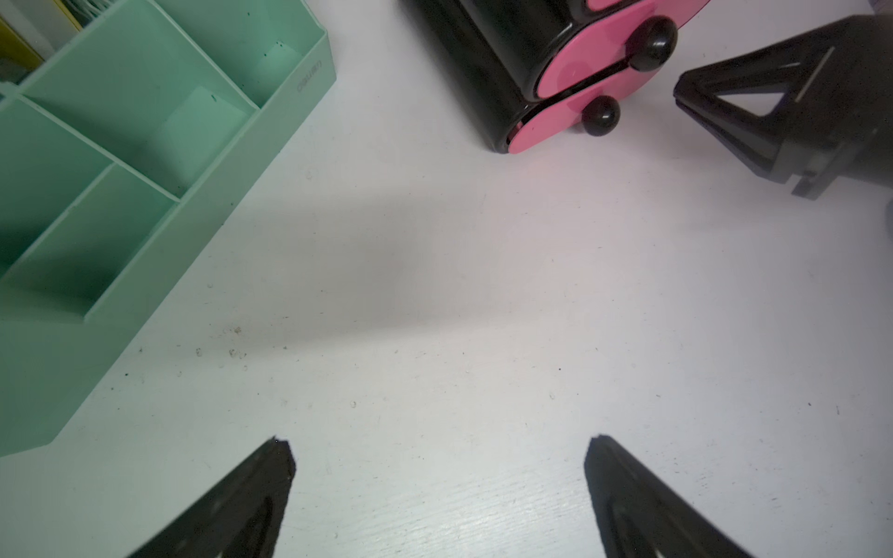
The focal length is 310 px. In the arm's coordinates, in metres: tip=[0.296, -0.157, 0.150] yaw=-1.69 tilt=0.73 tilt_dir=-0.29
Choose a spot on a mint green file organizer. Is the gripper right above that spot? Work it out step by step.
Mint green file organizer: pixel (194, 159)
Going straight down, the gripper lands at: (411, 398)
Error right in the picture: about -0.161 m
Error up in the picture: about 0.157 m
Picture right, in the arm's axes = (cos(yaw), sin(yaw)) = (cos(-1.69), sin(-1.69)) = (-0.119, -0.993)
Picture up, in the arm's axes = (-sin(yaw), cos(yaw)) = (0.993, -0.119)
Move = error right * picture right + error up * picture up = -0.161 * (-0.119, -0.993) + 0.157 * (0.993, -0.119) = (0.175, 0.141) m
Target = tip + move = (0.296, -0.157) + (0.175, 0.141) = (0.471, -0.016) m
Distance to move = sqrt(0.175^2 + 0.141^2) = 0.225 m
Lined up (within 0.02 m)? 0.225 >= 0.02, so no
